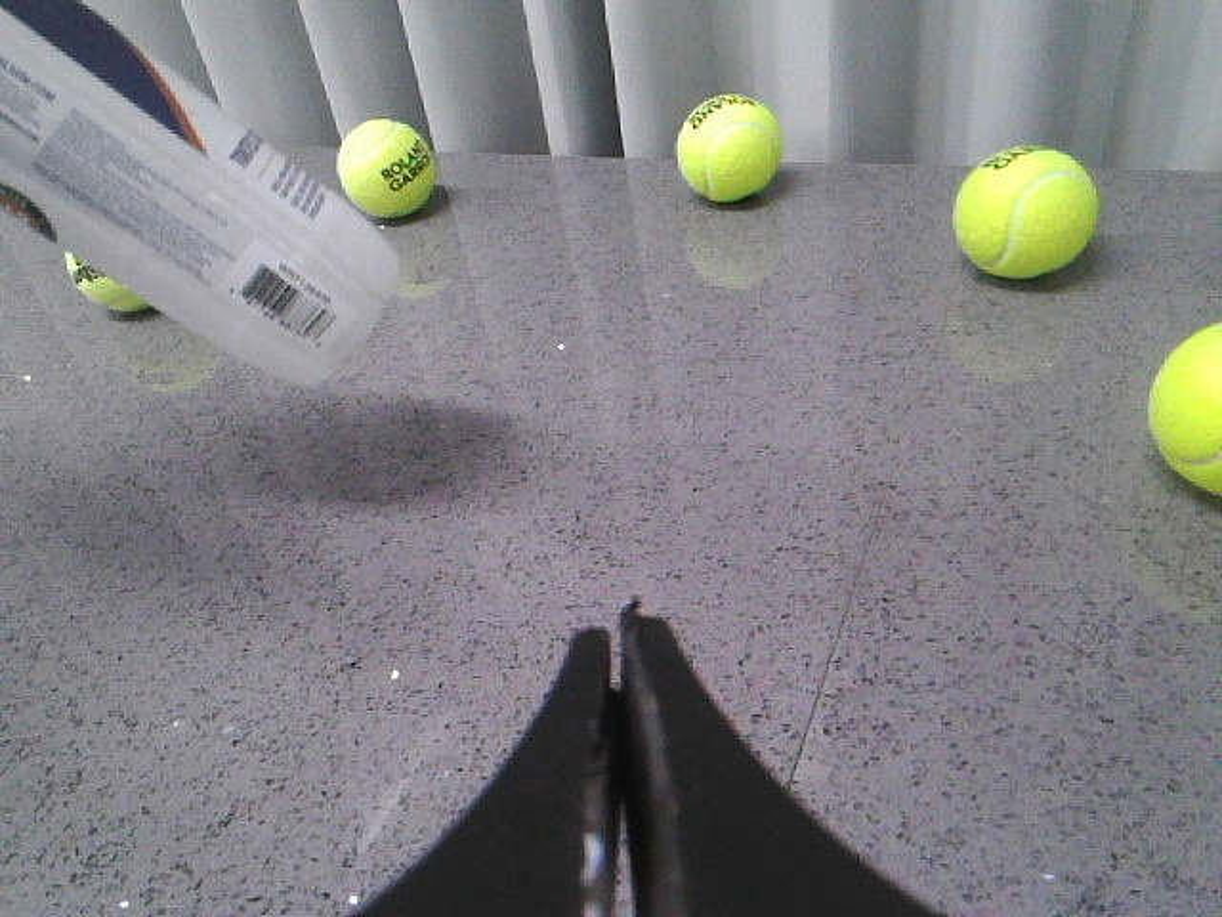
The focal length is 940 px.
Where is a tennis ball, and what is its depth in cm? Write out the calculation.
Location: (1028, 201)
Edges: (1026, 146), (1026, 277)
Size in pixels = 277 - 146 = 131 px
Physical size ~ 6.4 cm
Distance = focal length * physical size / size in pixels = 940 * 6.4 / 131 = 45.9 cm
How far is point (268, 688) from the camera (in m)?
0.345
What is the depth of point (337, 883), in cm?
28.1
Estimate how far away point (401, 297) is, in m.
0.584
